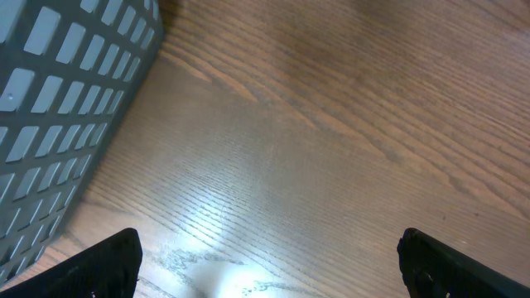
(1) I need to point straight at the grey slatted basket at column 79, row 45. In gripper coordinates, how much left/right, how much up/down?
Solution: 0.123m to the left, then 0.057m up.
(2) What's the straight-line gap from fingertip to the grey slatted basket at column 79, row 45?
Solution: 0.180m.
